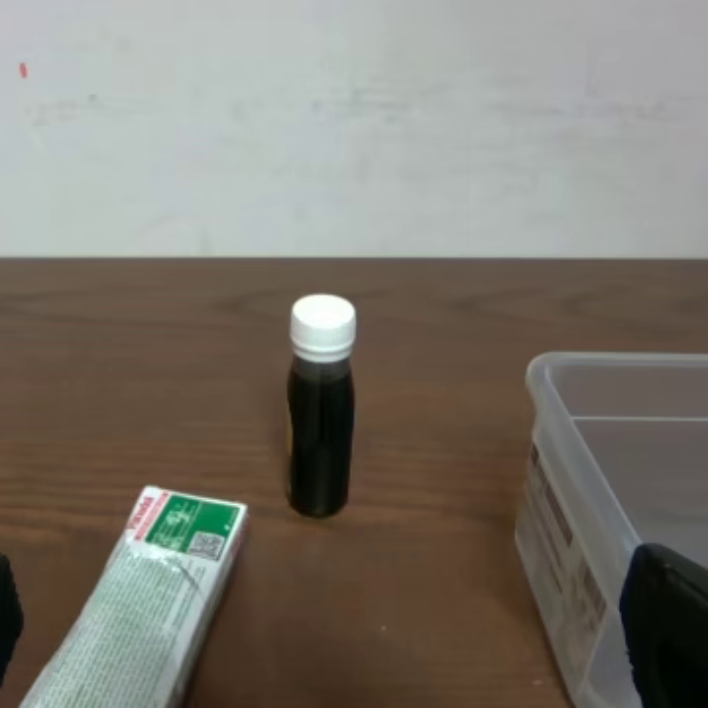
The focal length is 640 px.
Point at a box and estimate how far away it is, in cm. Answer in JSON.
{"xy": [124, 659], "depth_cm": 23.3}
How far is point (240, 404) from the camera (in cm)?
41.7
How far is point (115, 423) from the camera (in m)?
0.399
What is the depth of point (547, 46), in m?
0.526
